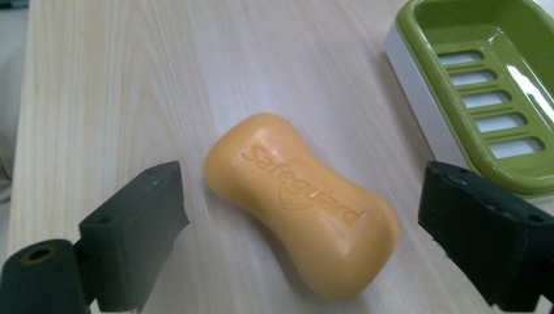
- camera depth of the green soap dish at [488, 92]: 18 cm
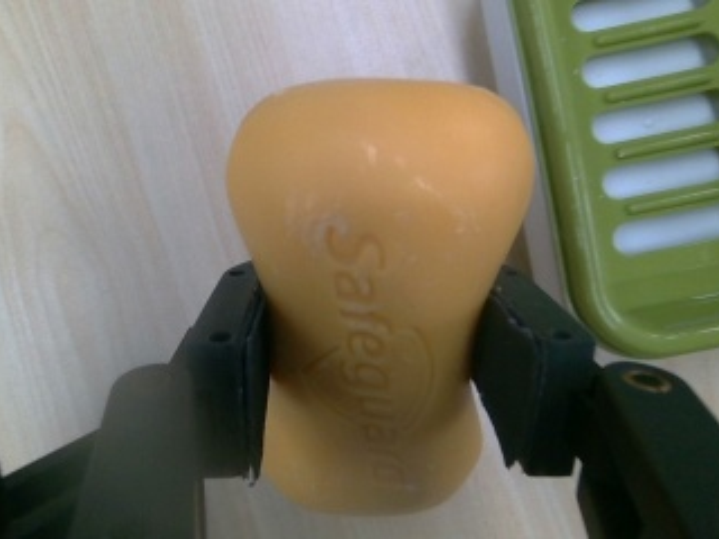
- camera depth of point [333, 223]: 7 cm
